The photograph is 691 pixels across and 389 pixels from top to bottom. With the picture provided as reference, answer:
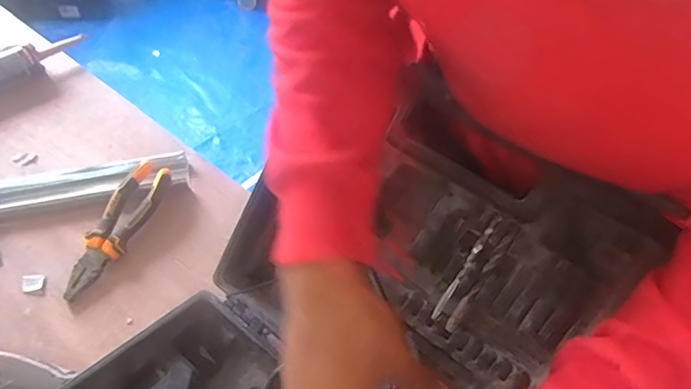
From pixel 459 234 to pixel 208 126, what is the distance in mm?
1483

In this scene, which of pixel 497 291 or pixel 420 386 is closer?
pixel 420 386

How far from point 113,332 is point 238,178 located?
1131 mm

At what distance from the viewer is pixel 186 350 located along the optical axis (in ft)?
1.798

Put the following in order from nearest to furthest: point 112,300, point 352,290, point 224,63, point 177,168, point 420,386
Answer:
point 352,290 → point 420,386 → point 112,300 → point 177,168 → point 224,63

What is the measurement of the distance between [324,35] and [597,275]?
0.304 m

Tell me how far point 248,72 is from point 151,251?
1432 mm

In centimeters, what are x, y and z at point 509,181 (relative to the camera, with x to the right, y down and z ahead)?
(14.5, -1.2, 46.1)

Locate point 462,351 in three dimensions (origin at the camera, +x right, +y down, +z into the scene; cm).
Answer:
(11.1, 14.8, 49.1)

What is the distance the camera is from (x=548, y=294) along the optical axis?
1.483 feet

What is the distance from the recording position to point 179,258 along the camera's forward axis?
66.2 cm

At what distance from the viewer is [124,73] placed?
202.9cm

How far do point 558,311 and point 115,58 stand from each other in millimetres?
2108

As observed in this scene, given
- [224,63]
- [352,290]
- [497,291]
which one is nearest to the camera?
[352,290]

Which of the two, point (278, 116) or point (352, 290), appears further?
point (278, 116)

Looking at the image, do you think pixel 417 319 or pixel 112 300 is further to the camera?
pixel 112 300

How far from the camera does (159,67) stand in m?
2.052

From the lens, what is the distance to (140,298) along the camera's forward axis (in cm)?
62.5

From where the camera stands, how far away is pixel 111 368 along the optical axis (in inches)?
18.93

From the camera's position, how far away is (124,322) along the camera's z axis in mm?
606

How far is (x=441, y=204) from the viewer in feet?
1.607

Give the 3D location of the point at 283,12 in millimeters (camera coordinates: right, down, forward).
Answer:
(-41, -121, 347)

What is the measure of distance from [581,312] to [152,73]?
6.340 feet
